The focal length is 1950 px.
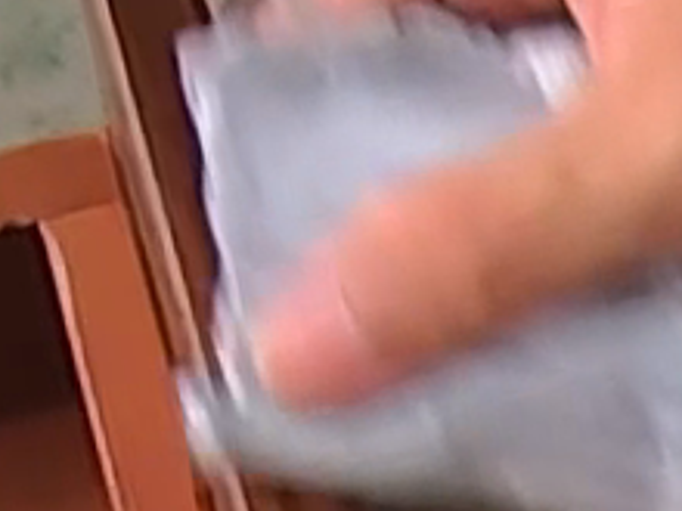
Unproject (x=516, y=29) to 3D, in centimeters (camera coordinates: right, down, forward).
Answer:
(2.3, -3.0, 26.4)

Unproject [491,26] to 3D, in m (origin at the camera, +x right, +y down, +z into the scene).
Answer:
(0.020, -0.031, 0.265)

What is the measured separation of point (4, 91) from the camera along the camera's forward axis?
1.617 ft

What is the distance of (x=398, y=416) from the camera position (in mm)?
246

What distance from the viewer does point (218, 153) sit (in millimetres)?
253

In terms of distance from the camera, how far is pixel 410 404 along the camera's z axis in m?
0.246

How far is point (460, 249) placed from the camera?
0.776 ft

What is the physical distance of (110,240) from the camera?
1.039ft

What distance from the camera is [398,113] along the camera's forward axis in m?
0.254

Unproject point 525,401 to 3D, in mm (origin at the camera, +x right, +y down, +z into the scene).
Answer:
(23, 18, 246)

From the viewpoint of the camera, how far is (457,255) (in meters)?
0.237

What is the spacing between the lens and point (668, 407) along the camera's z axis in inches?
9.67
